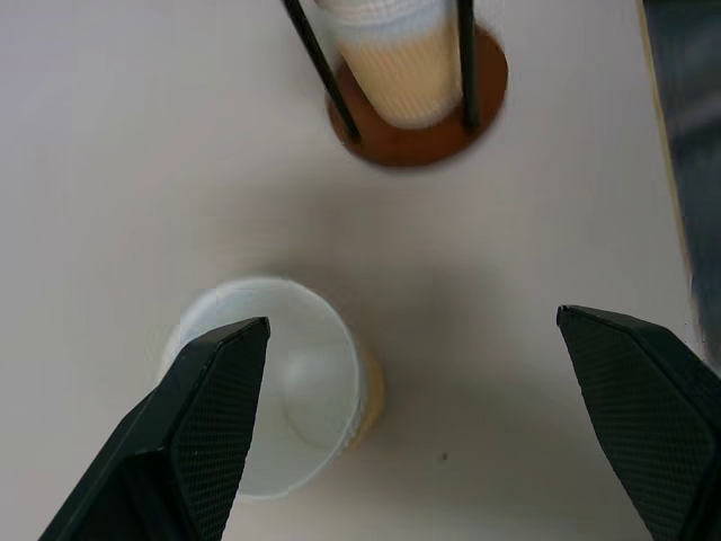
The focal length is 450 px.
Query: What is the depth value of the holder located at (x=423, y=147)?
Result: about 24.3 cm
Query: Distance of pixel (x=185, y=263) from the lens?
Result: about 26.5 cm
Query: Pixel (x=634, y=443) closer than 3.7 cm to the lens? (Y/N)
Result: N
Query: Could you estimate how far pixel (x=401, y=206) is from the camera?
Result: about 23.9 cm
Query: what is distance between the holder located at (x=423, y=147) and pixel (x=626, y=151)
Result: about 10.2 cm
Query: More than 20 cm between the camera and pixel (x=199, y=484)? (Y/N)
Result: N
